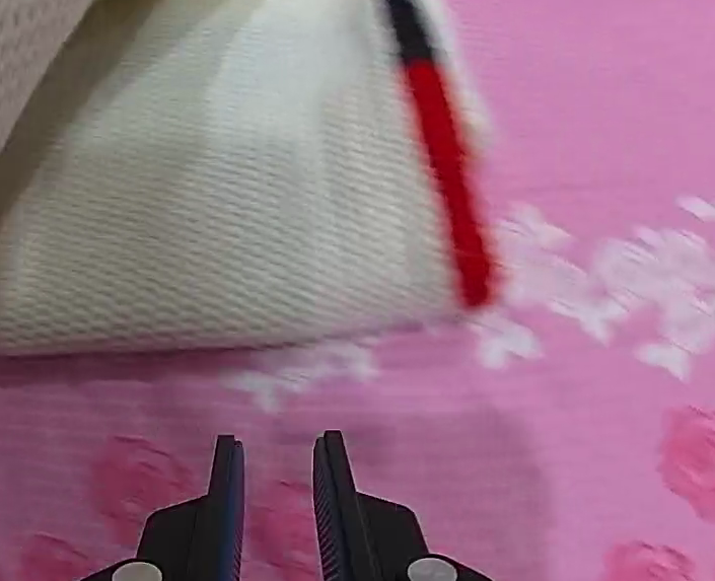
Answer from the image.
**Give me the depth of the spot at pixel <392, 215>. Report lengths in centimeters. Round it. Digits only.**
20

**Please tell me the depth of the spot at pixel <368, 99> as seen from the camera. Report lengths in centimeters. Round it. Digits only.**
21

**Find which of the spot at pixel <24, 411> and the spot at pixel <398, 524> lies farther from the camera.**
spot at pixel <24, 411>

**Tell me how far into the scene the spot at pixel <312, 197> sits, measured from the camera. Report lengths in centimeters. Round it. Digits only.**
20

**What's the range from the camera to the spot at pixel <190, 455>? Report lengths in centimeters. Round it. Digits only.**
20

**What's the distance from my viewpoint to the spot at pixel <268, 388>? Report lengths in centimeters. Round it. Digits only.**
21

